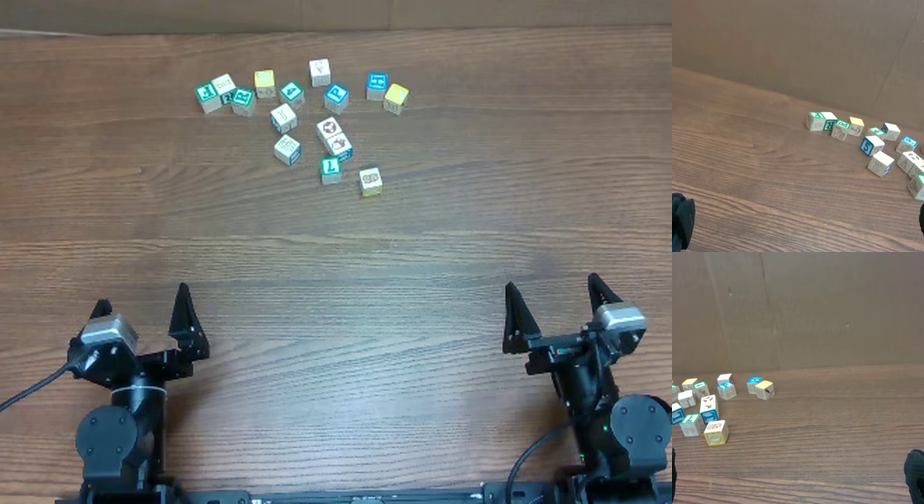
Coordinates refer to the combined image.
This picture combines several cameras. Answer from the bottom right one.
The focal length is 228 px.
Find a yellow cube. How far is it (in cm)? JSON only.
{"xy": [715, 434], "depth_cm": 37.9}
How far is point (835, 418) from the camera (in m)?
0.416
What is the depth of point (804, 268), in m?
0.530
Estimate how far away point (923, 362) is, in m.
0.580
